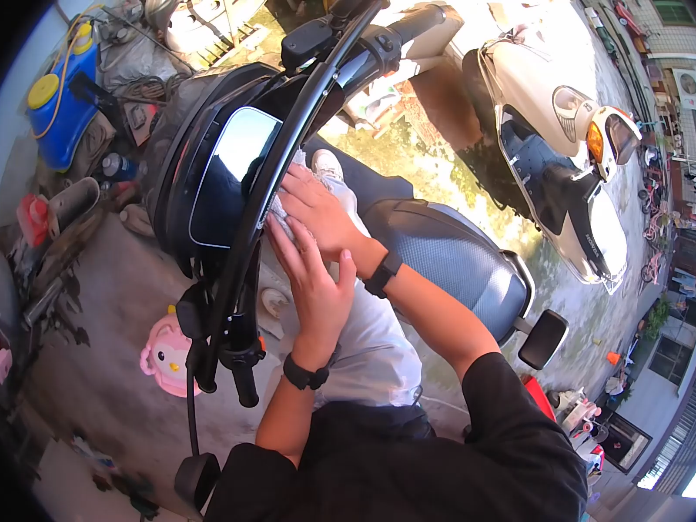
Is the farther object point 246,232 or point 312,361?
point 312,361

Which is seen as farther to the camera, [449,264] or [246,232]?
[449,264]

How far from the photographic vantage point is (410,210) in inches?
28.24

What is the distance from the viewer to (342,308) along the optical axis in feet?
1.06

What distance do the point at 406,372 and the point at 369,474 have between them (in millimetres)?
237

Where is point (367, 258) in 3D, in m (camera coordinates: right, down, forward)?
(0.025, -0.004, 0.348)

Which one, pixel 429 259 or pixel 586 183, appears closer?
pixel 429 259

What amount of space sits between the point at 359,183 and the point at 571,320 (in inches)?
122.29

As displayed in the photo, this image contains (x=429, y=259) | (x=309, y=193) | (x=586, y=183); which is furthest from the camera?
(x=586, y=183)

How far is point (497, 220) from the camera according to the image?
1.61 metres

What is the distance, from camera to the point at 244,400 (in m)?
0.39

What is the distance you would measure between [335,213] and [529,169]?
156.7 centimetres

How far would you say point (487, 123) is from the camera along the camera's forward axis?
1410 millimetres

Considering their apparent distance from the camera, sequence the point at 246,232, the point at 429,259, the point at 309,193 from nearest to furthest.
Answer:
the point at 246,232 → the point at 309,193 → the point at 429,259

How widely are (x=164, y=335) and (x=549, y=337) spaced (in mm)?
1457

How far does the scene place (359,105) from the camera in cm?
115.3

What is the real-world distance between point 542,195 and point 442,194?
2.290 ft

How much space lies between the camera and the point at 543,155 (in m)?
1.28

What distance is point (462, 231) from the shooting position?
0.72 meters

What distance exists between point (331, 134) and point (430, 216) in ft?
2.58

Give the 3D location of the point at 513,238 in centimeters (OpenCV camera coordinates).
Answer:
(121.6, -16.8, 170.0)

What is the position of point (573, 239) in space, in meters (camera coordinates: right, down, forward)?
(1.366, -0.136, 1.203)

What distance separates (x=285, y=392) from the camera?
32.3 cm
